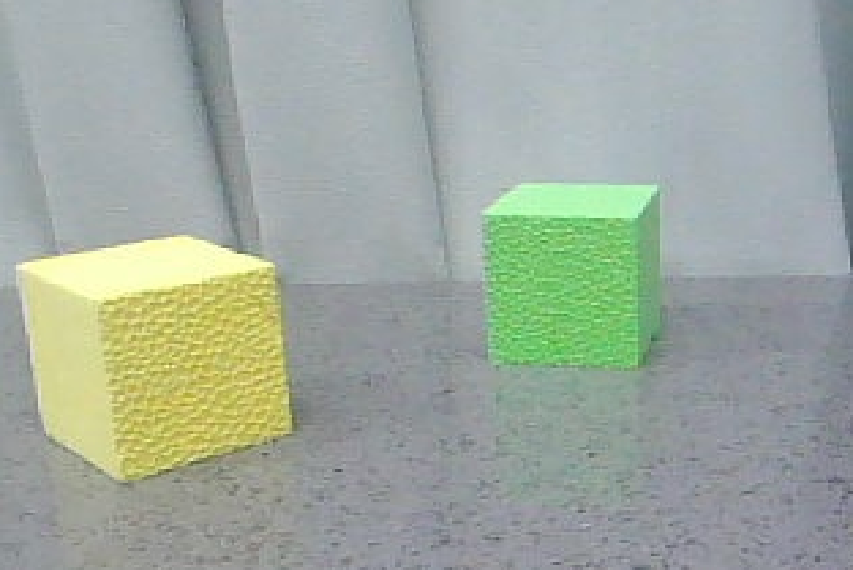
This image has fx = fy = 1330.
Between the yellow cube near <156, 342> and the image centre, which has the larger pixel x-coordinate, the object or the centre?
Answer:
the centre
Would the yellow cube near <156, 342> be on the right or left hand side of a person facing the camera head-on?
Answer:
right
